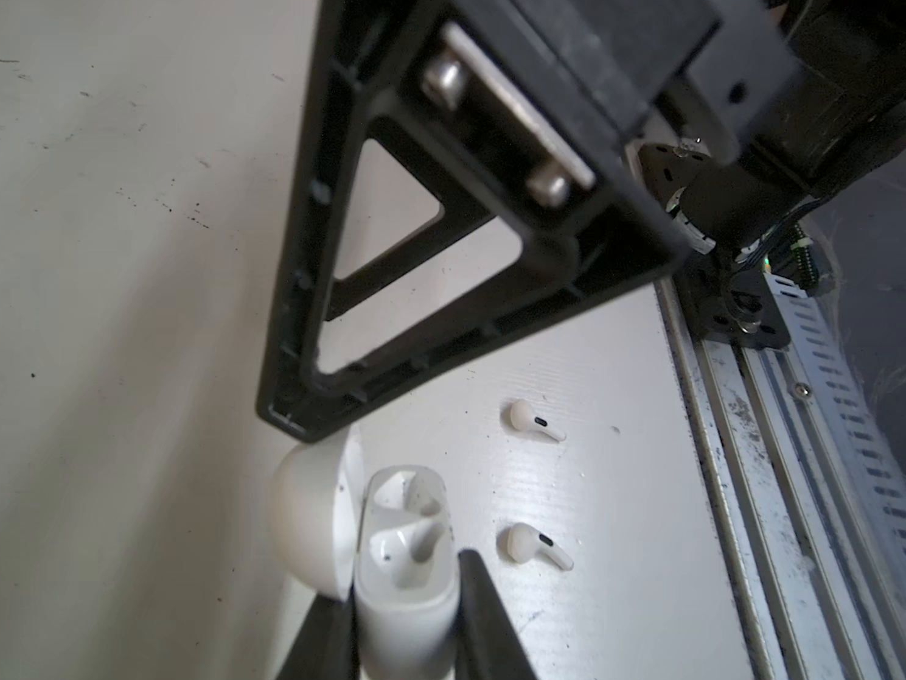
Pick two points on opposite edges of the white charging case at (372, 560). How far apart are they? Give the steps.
Actual span ≈ 2.8 cm
Edges: (326, 595), (447, 504)
Span in pixels = sqrt((447 - 326)^2 + (595 - 504)^2) = 151 px
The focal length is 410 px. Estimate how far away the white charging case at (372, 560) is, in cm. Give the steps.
Depth = focal length * actual span / span in pixels = 410 * 2.8 / 151 = 7.6 cm
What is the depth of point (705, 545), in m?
0.21
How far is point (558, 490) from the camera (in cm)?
21.5
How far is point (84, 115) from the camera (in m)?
0.29
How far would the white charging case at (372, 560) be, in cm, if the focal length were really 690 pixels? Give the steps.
Depth = focal length * actual span / span in pixels = 690 * 2.8 / 151 = 12.8 cm
